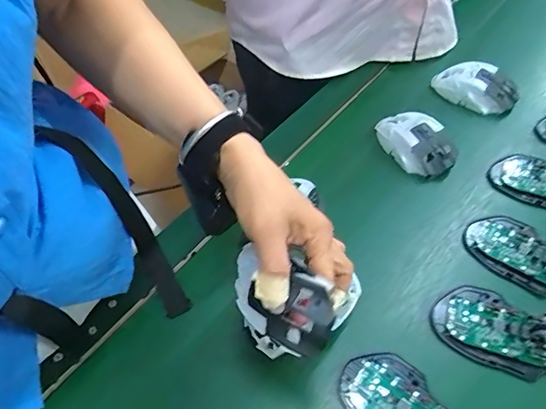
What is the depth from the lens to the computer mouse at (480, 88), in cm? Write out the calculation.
Edges: (435, 74), (513, 106)
Actual span across the view ≈ 11.8 cm
Span in pixels = sqrt((513 - 435)^2 + (106 - 74)^2) = 84 px
Focal length ≈ 420 px
Distance from the camera = focal length * actual span / span in pixels = 420 * 11.8 / 84 = 59.0 cm
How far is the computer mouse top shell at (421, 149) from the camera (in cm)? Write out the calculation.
Edges: (380, 144), (454, 145)
Actual span across the view ≈ 9.5 cm
Span in pixels = sqrt((454 - 380)^2 + (145 - 144)^2) = 74 px
Distance from the camera = focal length * actual span / span in pixels = 420 * 9.5 / 74 = 53.9 cm
